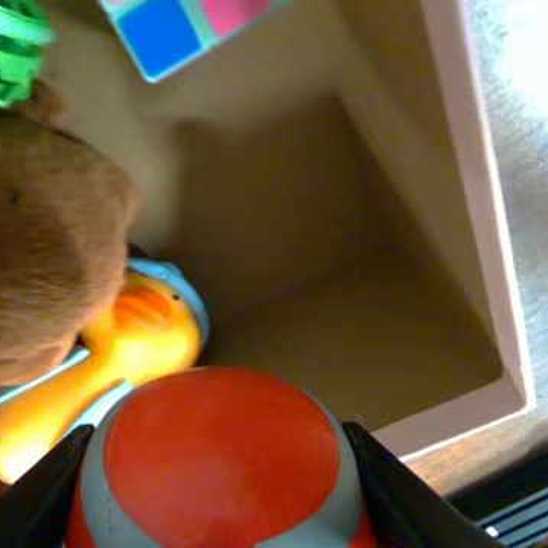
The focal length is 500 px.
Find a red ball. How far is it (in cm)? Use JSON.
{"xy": [218, 466], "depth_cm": 7.1}
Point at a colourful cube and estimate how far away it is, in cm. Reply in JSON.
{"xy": [171, 29], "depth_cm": 12.0}
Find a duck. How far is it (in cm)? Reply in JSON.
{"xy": [145, 340], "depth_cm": 17.7}
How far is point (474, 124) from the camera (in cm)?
9.5
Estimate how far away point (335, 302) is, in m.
0.204
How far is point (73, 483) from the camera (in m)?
0.075
